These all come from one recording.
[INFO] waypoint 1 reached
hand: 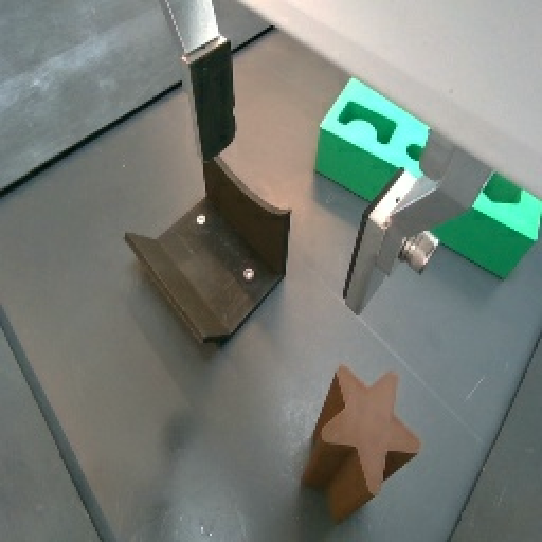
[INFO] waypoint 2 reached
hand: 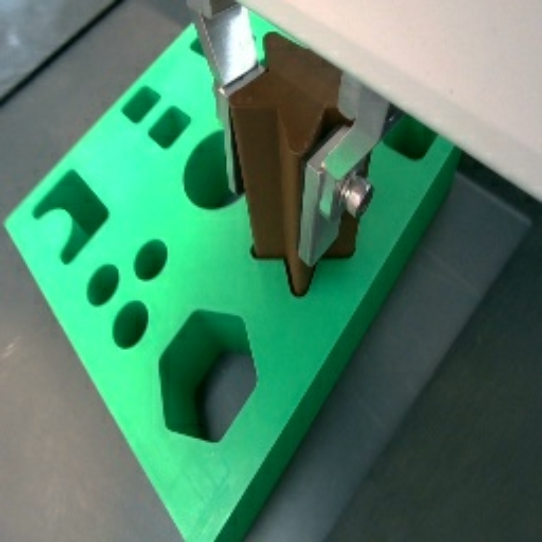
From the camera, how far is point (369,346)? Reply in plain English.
That's 0.204m.
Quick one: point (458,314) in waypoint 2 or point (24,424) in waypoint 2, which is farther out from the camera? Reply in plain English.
Point (24,424) in waypoint 2 is the farther one.
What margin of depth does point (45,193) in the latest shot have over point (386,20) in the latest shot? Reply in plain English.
0.163m farther.
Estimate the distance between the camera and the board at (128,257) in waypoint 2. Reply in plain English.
The board at (128,257) in waypoint 2 sits about 0.194m away.
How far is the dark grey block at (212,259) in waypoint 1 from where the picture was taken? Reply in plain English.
Close to 0.343m.
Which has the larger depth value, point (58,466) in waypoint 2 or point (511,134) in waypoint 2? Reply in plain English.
Point (58,466) in waypoint 2.
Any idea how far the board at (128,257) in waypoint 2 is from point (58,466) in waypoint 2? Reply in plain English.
Around 0.119m.
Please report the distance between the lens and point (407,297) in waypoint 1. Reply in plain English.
Close to 0.335m.
